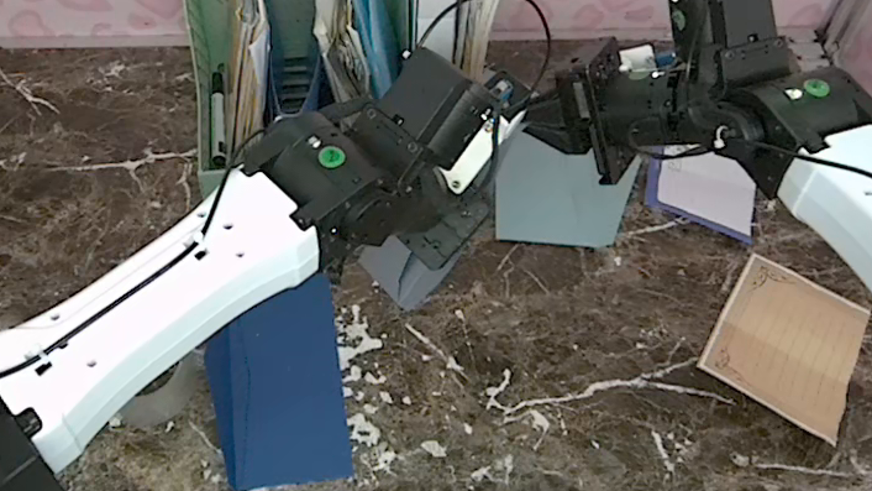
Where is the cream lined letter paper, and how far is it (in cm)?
(781, 339), 95.6 cm
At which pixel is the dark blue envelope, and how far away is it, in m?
(279, 396), 0.921 m
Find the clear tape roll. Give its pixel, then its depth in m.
(180, 392), 0.894 m
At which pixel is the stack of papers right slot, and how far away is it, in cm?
(482, 8), 94.1 cm
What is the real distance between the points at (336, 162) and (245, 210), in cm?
6.1
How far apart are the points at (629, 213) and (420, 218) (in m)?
0.507
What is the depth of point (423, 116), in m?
0.571
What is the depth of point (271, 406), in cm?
91.8
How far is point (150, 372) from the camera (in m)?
0.485
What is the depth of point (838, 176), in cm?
53.3
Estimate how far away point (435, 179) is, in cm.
64.8
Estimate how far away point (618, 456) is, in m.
0.881
